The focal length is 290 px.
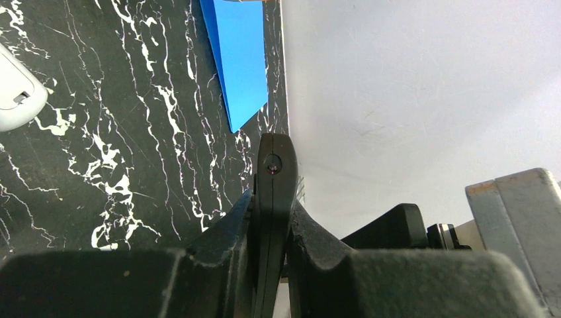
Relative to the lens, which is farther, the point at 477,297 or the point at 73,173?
the point at 73,173

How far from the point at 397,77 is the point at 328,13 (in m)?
0.220

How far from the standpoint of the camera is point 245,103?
510mm

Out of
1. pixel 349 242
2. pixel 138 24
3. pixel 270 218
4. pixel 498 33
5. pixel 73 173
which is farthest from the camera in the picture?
pixel 498 33

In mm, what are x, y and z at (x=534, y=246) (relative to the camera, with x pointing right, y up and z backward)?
(75, -24, -82)

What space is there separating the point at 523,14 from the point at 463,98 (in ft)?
0.562

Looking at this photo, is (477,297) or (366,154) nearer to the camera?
(477,297)

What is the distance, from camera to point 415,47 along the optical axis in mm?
620

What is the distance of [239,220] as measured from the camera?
0.328 feet

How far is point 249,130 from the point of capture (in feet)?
1.783

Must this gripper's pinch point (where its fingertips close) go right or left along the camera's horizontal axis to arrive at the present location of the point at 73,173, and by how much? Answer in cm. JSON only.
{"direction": "left", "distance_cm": 17.4}

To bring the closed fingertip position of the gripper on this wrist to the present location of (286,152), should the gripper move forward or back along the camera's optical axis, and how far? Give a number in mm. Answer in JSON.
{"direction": "back", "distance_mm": 48}

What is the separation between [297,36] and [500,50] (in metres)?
0.431

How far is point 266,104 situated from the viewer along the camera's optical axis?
0.608 metres

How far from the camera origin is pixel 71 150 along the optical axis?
0.801 feet

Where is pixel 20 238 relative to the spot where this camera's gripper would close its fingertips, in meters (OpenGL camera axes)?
(-0.192, -0.040, -0.065)

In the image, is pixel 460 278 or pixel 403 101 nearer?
pixel 460 278

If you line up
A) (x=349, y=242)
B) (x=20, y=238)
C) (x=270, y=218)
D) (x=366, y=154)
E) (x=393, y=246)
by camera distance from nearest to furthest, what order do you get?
1. (x=270, y=218)
2. (x=393, y=246)
3. (x=349, y=242)
4. (x=20, y=238)
5. (x=366, y=154)

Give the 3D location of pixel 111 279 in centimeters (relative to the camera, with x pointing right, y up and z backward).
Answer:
(-1.8, -1.3, -3.1)

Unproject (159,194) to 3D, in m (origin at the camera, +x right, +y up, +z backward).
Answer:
(-0.139, -0.039, -0.344)

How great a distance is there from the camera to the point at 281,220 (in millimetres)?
96

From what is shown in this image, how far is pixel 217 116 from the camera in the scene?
0.445 metres

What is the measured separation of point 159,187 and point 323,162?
0.549 meters

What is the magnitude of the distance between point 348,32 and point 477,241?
637 millimetres

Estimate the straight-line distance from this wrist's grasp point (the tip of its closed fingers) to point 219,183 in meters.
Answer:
0.325

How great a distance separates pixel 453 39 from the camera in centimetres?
58.7

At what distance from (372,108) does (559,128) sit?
0.365 metres
